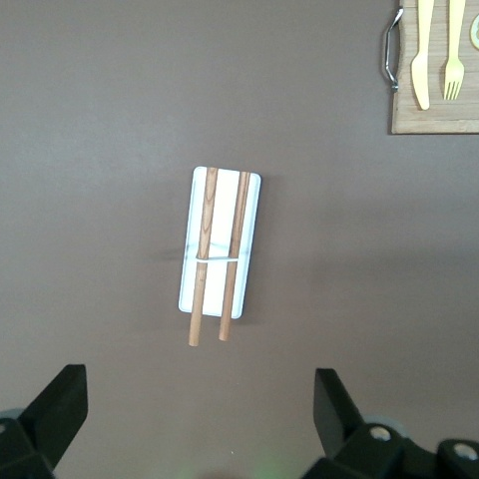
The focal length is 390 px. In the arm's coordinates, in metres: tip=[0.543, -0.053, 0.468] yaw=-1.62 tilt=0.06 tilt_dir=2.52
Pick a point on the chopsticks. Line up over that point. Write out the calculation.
Chopsticks: pixel (234, 243)
Going straight down, the gripper lands at: (228, 246)
Offset right in the image ≈ 0.009 m
Offset up in the image ≈ 0.003 m
Image right, in the arm's axes = (cos(yaw), sin(yaw)) = (cos(-1.62), sin(-1.62)) = (-0.049, -0.999)
Image up, in the arm's axes = (-sin(yaw), cos(yaw)) = (0.999, -0.049)
Move = offset right * image right + offset up * image up = 0.009 * (-0.049, -0.999) + 0.003 * (0.999, -0.049) = (0.003, -0.009) m
Goal = tip + move = (0.543, -0.053) + (0.003, -0.009) = (0.546, -0.062) m
Length of the move = sqrt(0.003^2 + (-0.009)^2) = 0.009 m
Lined up already (within 0.02 m)? 0.009 < 0.02, so yes
